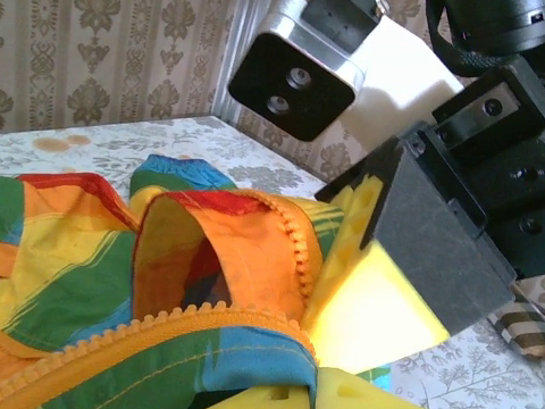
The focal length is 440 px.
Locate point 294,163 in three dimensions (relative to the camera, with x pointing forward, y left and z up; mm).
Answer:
(797, -41, 73)

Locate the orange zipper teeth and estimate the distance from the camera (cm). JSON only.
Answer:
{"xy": [167, 327], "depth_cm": 9.4}

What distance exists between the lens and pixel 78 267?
377 millimetres

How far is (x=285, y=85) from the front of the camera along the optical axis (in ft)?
0.539

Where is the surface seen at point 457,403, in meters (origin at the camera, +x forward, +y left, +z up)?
(0.392, -0.174, -0.188)

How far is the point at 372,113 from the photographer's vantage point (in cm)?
17.1

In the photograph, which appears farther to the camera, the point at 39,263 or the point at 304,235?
the point at 39,263

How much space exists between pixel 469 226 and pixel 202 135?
2.200 ft

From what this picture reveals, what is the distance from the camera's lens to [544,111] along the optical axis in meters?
0.128

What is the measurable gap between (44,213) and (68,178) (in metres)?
0.043

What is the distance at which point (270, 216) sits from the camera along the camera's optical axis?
0.444 ft

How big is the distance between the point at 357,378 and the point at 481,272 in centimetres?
6.7

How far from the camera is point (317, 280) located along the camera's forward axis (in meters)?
0.131

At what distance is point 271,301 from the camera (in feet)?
0.391

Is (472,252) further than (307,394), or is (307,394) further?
(472,252)

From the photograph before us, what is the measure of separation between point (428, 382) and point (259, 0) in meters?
0.683

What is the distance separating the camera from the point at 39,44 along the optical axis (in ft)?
1.938
